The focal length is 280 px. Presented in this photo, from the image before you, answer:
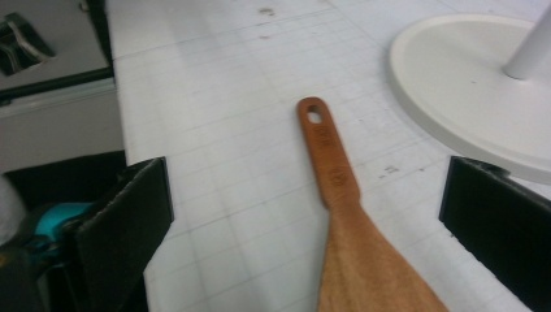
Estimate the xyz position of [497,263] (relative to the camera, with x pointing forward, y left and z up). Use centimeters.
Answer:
(7.2, -5.7, -2.8)

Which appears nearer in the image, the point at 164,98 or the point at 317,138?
the point at 317,138

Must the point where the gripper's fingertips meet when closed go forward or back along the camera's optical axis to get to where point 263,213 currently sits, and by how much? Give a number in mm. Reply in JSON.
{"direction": "forward", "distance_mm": 57}

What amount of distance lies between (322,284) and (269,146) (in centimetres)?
9.8

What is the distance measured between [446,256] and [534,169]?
0.289ft

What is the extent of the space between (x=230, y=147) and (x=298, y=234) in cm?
7.9

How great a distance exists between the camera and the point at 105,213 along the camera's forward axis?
2.39 inches

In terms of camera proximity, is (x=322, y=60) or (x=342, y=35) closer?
(x=322, y=60)

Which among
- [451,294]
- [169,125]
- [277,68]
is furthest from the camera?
[277,68]

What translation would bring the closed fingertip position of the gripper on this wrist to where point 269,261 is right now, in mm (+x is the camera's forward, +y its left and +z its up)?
(39, 12, -51)

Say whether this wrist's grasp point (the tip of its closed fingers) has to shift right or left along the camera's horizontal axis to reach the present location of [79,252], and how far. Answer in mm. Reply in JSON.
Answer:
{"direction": "left", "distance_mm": 46}

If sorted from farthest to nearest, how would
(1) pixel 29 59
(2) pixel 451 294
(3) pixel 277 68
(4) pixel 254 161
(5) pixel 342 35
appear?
(1) pixel 29 59
(5) pixel 342 35
(3) pixel 277 68
(4) pixel 254 161
(2) pixel 451 294

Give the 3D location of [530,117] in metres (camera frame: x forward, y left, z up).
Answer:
(0.202, -0.184, 0.027)

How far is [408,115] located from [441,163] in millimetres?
48

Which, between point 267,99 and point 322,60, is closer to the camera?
point 267,99

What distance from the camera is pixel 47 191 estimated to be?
25.4 centimetres

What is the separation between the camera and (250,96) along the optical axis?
23.4 cm

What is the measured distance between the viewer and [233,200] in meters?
0.17

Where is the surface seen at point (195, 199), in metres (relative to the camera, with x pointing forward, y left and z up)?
(0.175, 0.049, -0.027)

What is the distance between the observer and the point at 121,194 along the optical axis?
0.219 feet

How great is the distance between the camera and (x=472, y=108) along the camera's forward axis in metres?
0.21

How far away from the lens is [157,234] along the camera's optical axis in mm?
80

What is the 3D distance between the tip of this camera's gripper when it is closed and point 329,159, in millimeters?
77

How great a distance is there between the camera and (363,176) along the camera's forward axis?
18.5cm

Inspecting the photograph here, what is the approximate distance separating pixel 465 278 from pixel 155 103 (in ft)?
0.79

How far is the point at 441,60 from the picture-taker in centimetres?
24.7

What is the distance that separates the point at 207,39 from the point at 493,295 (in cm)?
30.0
